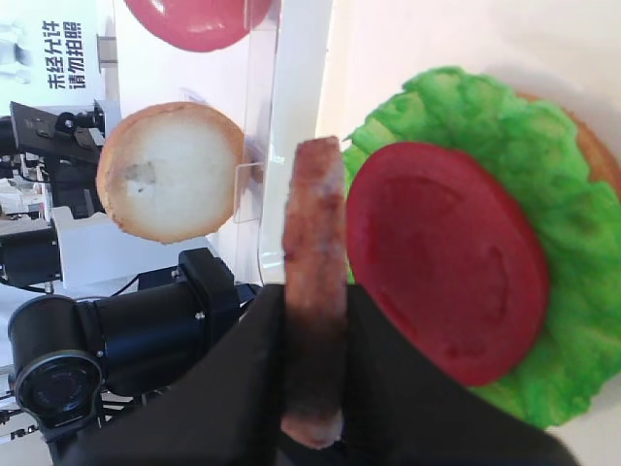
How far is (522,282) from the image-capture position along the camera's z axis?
131 mm

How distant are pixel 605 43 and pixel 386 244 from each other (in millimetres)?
90

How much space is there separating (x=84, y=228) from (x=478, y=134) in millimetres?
892

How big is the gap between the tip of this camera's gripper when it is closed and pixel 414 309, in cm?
6.0

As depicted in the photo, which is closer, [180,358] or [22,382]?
[22,382]

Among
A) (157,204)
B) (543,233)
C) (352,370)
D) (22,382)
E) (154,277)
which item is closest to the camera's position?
(352,370)

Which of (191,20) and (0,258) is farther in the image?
(0,258)

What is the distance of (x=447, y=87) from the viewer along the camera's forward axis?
0.152 meters

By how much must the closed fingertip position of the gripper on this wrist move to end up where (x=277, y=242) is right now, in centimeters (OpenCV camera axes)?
(-2.1, -1.0, 16.8)

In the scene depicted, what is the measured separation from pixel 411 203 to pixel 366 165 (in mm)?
25

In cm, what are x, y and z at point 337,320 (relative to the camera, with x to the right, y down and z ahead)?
(0.5, 2.2, 10.3)

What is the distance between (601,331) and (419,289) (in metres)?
0.056

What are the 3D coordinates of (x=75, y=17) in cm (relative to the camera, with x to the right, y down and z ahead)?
(-130.2, -109.3, 261.4)

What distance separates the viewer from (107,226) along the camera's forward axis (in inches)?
36.29

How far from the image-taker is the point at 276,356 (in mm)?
96

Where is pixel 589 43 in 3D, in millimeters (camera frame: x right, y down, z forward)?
(77, -49, 133)

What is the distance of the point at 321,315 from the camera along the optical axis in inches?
4.04

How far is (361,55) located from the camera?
0.219 m

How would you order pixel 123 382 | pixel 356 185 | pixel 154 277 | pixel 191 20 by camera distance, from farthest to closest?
pixel 154 277, pixel 123 382, pixel 191 20, pixel 356 185

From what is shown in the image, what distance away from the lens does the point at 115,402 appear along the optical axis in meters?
0.447

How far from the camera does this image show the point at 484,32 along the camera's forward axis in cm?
16.2

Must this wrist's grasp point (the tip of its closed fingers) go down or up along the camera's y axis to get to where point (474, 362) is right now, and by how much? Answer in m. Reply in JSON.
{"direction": "down", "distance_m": 0.021}

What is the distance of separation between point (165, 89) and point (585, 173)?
1.459ft

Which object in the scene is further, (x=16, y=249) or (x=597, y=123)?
(x=16, y=249)

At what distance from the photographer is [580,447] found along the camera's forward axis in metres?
0.155

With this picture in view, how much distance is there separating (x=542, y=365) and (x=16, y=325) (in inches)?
17.17

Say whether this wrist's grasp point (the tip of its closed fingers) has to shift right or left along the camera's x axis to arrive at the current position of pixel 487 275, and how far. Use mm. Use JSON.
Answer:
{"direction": "right", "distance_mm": 52}
